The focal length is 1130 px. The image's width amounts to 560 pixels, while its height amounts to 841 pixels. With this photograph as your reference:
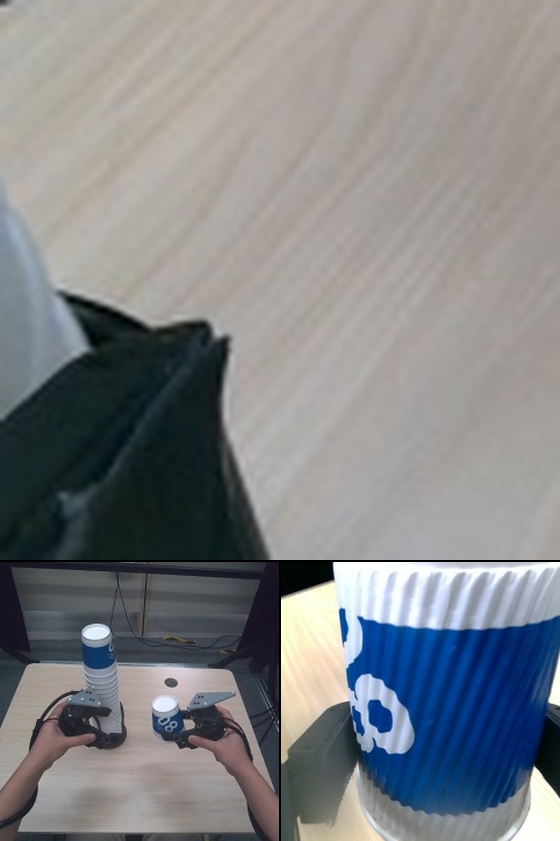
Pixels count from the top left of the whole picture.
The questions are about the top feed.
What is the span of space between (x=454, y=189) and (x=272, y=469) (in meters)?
0.111

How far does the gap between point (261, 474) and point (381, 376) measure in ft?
0.140

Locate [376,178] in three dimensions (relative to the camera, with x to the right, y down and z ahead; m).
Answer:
(0.031, -0.032, 0.364)

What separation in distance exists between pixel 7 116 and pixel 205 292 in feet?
0.347

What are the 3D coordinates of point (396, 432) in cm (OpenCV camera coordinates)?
(3.2, 4.1, 30.3)

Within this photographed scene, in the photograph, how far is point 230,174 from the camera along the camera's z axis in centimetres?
37.3

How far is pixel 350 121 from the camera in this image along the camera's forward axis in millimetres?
382

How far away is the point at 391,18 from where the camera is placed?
414mm

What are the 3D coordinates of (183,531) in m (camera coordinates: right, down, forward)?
(-0.007, 0.019, 0.089)

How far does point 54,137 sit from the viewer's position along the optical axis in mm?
394

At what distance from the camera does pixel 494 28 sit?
1.327ft

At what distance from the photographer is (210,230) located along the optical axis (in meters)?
0.358

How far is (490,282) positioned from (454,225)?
25 mm

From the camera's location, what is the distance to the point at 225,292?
0.342 meters

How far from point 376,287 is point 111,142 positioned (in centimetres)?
10.8

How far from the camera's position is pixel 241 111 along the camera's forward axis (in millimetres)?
391

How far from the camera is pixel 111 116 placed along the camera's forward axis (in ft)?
1.301
